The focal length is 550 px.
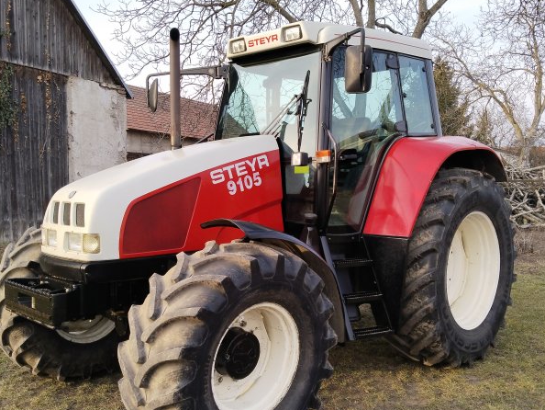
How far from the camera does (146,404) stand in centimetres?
235

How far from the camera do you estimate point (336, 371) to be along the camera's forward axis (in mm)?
3949

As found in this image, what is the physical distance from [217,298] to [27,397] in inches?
73.4

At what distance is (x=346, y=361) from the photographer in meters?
4.17

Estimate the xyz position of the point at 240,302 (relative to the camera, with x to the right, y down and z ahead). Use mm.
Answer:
(-149, 460, 2579)

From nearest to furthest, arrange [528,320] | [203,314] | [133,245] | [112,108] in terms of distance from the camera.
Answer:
[203,314] < [133,245] < [528,320] < [112,108]

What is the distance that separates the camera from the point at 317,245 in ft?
12.0

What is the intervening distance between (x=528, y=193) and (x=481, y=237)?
33.4 feet

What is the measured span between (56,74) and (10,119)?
4.95ft

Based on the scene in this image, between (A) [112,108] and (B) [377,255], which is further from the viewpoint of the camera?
(A) [112,108]

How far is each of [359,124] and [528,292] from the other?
3.90m

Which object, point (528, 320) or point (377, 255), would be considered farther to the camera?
point (528, 320)

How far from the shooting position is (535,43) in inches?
544

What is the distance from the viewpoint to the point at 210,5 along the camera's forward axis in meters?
12.2

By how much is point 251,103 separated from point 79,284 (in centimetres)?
180

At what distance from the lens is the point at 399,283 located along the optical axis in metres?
3.71

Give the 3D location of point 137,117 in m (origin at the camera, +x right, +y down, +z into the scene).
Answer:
(-4.57, -2.96, 18.62)

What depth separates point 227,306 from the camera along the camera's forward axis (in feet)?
8.24

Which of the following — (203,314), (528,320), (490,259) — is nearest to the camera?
(203,314)

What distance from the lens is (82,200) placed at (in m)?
2.99

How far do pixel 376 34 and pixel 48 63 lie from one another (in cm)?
972

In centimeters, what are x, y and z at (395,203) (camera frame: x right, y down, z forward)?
(85, -1, 377)
